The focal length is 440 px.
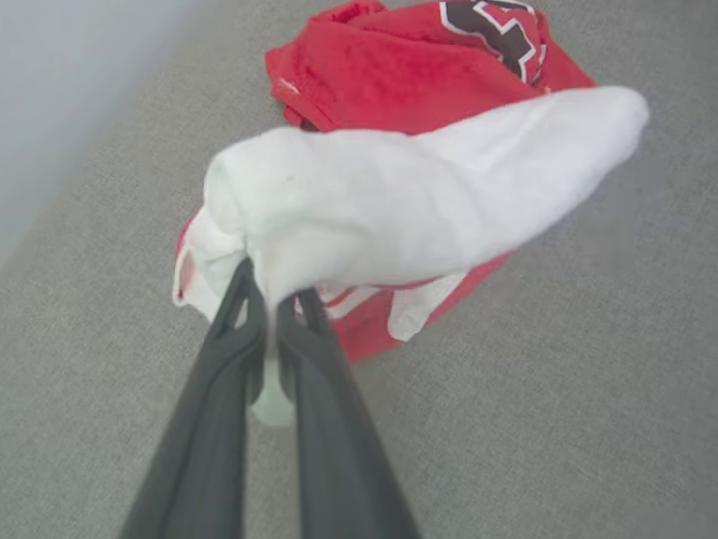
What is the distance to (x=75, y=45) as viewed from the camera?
16.84 inches

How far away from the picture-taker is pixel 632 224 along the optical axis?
0.276 meters

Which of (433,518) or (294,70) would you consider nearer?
(433,518)

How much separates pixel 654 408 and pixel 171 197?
324 millimetres

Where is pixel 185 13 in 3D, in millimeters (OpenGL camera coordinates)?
(-226, 338, -527)

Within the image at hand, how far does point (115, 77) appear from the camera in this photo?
0.490 metres

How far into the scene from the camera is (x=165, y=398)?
267mm

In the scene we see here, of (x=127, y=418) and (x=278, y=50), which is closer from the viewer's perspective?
(x=127, y=418)

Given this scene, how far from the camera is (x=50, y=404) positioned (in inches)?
10.91

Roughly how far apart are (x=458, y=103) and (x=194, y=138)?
8.00 inches

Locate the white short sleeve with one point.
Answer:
[415, 190]

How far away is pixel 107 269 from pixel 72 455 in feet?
0.415

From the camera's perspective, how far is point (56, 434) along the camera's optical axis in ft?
0.887

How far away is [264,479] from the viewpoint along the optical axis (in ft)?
0.800

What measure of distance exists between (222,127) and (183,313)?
5.78 inches

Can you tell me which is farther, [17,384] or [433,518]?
[17,384]

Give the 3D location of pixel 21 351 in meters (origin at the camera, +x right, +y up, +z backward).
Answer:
(-0.251, -0.063, -0.294)

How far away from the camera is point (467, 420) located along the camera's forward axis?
25.2 cm
